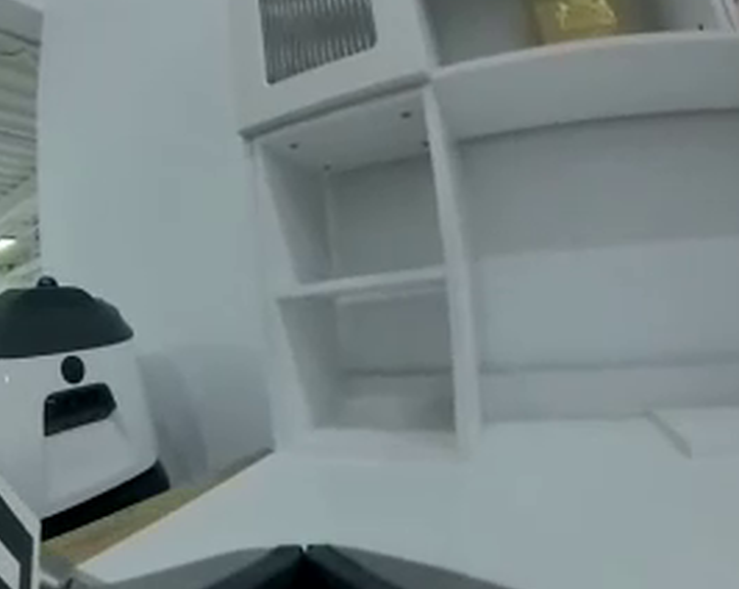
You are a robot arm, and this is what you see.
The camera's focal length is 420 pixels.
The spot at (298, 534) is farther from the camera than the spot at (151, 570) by seven centimetres.
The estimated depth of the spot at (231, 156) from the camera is ninety-four centimetres.
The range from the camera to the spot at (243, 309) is ninety-three centimetres.
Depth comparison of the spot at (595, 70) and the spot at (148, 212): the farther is the spot at (148, 212).
